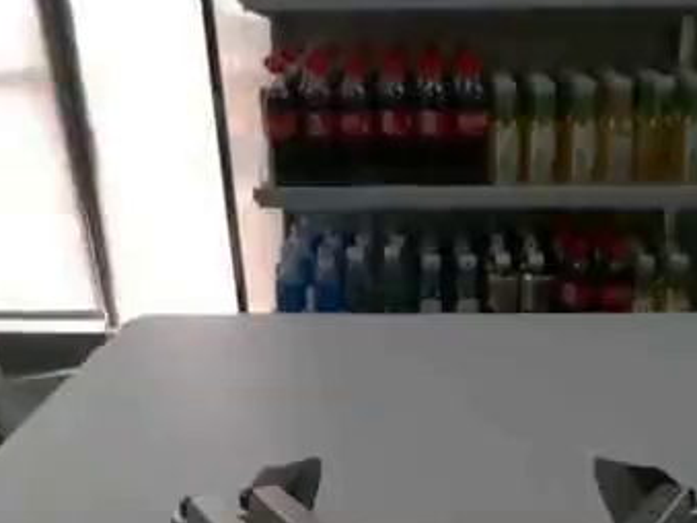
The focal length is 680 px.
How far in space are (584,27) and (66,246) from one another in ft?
5.420

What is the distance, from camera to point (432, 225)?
1560 mm

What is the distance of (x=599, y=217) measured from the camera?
148.8 cm

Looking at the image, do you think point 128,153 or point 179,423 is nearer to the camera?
point 179,423

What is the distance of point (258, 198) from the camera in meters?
1.371

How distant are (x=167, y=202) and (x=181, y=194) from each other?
5.3 centimetres

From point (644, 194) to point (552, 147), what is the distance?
198 mm

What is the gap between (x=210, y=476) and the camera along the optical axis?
15.82 inches

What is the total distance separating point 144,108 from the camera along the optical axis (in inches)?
80.15

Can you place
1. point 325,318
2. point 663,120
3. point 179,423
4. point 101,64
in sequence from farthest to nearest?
point 101,64, point 663,120, point 325,318, point 179,423

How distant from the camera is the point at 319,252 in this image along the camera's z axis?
146.7 cm

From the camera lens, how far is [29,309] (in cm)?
233.8

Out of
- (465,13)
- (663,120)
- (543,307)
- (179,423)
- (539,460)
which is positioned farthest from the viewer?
(465,13)

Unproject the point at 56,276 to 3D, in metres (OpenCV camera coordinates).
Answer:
(-0.926, 0.053, 2.277)

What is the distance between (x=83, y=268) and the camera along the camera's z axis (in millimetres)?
2249

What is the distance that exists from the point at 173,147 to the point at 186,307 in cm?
51.0

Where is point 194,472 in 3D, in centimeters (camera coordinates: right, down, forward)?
(-9.1, 12.6, 40.7)

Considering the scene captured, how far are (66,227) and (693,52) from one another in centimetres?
184.2

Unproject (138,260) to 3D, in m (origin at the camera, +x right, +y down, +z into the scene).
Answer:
(-0.646, 0.000, 2.198)

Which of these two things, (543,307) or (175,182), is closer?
(543,307)

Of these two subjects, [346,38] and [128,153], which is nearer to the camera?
[346,38]

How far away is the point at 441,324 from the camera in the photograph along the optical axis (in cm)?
57.8

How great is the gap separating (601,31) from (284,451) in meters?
1.412
